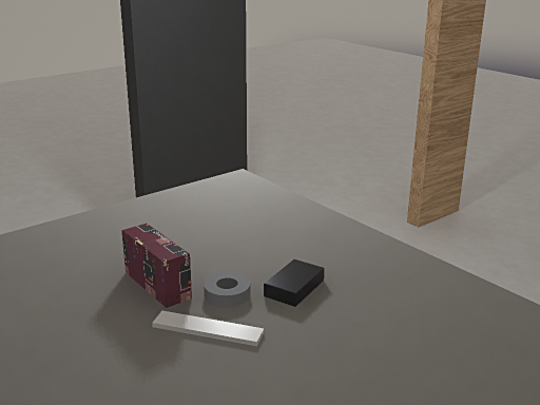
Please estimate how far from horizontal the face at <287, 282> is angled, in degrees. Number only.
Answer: 0
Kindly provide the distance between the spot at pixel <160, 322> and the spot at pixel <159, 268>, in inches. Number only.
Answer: 3.0
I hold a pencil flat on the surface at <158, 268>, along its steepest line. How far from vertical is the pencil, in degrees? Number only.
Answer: 0
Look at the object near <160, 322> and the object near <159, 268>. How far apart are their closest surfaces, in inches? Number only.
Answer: 0.7
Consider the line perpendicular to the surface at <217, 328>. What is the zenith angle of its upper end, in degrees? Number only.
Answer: 1
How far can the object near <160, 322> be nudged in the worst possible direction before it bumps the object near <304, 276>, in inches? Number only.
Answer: 3.1
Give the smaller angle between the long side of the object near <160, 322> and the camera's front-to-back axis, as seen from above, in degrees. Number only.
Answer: 74
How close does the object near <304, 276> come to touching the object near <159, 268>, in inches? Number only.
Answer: 4.1
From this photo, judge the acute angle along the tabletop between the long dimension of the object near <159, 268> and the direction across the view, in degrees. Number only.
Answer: 52
